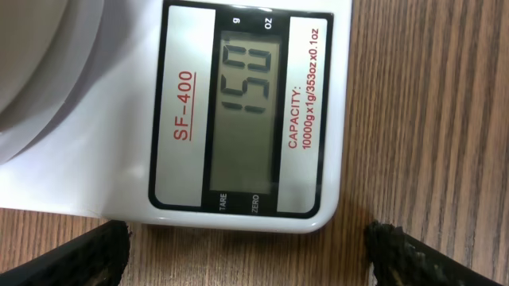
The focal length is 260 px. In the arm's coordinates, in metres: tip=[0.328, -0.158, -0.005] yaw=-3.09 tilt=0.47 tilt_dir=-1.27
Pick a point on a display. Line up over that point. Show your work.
Display: pixel (242, 144)
Going straight down, the gripper lands at: (254, 228)
Error right in the image: about -0.001 m
Error up in the image: about 0.034 m
Image right, in the arm's axes = (cos(yaw), sin(yaw)) = (cos(-3.09), sin(-3.09)) = (-0.999, -0.052)
Image up, in the arm's axes = (-sin(yaw), cos(yaw)) = (0.052, -0.999)
Move = error right * image right + error up * image up = -0.001 * (-0.999, -0.052) + 0.034 * (0.052, -0.999) = (0.003, -0.034) m
New position = tip + move = (0.328, -0.158) + (0.003, -0.034) = (0.331, -0.192) m
Distance to move = sqrt(0.003^2 + (-0.034)^2) = 0.034 m
Lined up before the move (within 0.02 m)? 0.034 >= 0.02, so no
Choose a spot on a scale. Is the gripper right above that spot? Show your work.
Scale: pixel (195, 141)
Going straight down, the gripper lands at: (254, 228)
Error right in the image: about -0.016 m
Error up in the image: about 0.035 m
Image right, in the arm's axes = (cos(yaw), sin(yaw)) = (cos(-3.09), sin(-3.09)) = (-0.999, -0.052)
Image up, in the arm's axes = (-sin(yaw), cos(yaw)) = (0.052, -0.999)
Move = error right * image right + error up * image up = -0.016 * (-0.999, -0.052) + 0.035 * (0.052, -0.999) = (0.018, -0.034) m
New position = tip + move = (0.328, -0.158) + (0.018, -0.034) = (0.346, -0.192) m
Distance to move = sqrt(0.018^2 + (-0.034)^2) = 0.038 m
Lined up (within 0.02 m)? 0.038 >= 0.02, so no
